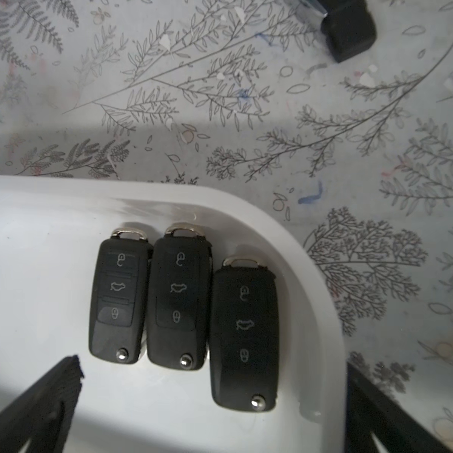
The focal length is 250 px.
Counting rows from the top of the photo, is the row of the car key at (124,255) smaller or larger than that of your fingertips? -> smaller
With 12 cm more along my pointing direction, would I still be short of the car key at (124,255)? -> no
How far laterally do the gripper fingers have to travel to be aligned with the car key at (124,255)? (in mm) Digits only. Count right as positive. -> -43
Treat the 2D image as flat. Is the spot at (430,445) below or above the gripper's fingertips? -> below
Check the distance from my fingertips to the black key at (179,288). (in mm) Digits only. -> 40
